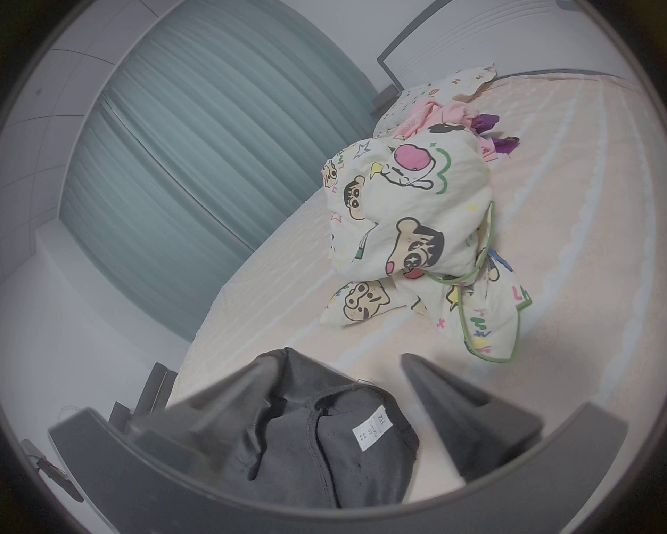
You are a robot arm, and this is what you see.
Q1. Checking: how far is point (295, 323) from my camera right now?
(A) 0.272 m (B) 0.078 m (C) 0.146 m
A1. A

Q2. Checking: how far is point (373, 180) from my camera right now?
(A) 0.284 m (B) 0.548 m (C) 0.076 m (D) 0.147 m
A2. D

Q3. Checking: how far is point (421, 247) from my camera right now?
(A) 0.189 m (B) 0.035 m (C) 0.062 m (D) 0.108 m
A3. D

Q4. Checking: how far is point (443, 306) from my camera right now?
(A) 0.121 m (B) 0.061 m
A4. A

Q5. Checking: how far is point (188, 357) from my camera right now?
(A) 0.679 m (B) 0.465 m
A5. A

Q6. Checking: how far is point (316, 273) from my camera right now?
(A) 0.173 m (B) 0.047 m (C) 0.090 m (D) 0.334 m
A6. D

